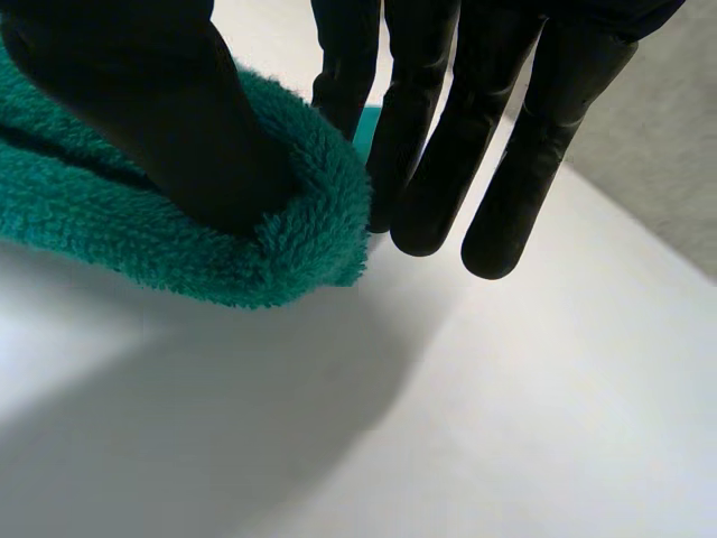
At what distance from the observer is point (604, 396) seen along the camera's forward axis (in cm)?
35.0

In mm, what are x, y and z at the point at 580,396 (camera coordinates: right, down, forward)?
(176, 102, 341)

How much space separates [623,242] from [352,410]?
43.1 cm

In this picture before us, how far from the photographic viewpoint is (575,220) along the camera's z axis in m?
0.509

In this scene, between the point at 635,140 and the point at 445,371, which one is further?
the point at 635,140

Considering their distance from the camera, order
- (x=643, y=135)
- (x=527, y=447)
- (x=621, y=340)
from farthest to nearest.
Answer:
(x=643, y=135) > (x=621, y=340) > (x=527, y=447)

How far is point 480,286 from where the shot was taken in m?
0.373

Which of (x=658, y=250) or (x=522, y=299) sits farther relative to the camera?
(x=658, y=250)

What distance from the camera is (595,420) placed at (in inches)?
13.05

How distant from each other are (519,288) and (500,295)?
0.088 ft

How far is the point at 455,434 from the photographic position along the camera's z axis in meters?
0.280

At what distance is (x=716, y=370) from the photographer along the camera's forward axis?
0.431 m

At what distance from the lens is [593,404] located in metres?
0.340

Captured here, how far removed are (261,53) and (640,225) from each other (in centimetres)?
51.5

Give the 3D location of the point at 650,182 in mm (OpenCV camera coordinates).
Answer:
(379, -107, 560)

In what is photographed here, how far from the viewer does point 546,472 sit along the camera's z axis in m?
0.289

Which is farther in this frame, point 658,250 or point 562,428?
point 658,250

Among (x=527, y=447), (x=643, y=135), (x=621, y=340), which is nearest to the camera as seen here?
(x=527, y=447)

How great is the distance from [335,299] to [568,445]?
0.194 meters

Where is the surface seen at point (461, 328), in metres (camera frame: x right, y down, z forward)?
(0.081, 0.048, 0.335)

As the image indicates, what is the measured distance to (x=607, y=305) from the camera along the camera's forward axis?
0.428 meters

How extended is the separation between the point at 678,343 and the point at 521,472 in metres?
0.270

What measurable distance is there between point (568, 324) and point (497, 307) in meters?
0.075
